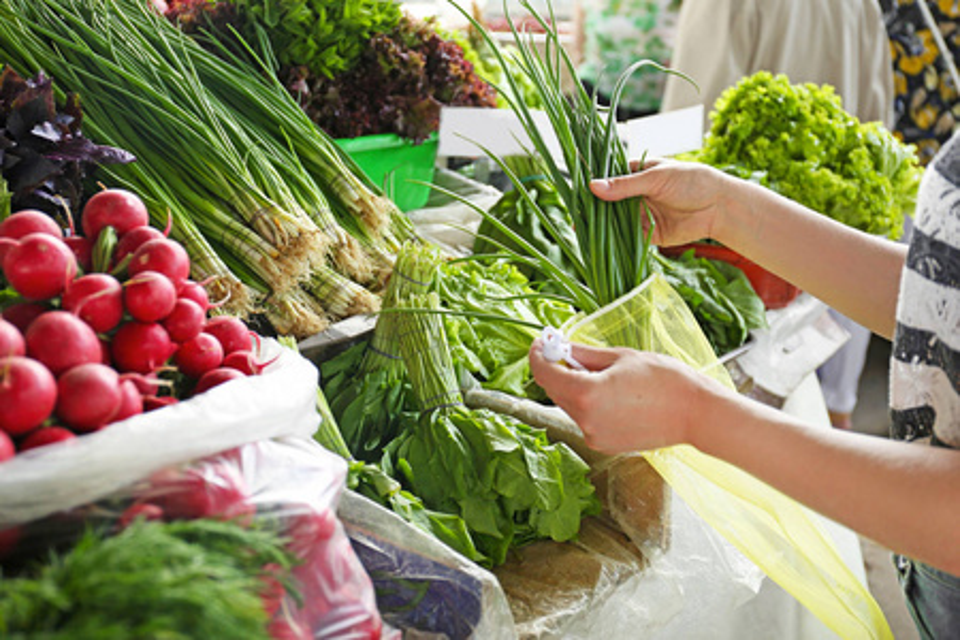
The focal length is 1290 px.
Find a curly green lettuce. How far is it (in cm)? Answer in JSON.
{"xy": [813, 152], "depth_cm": 208.7}
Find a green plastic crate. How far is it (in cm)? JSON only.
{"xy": [395, 165], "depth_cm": 203.7}
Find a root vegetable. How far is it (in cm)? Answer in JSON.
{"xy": [62, 342], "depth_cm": 105.3}
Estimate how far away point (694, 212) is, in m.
1.495
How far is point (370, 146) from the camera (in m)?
1.969
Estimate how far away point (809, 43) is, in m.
2.885
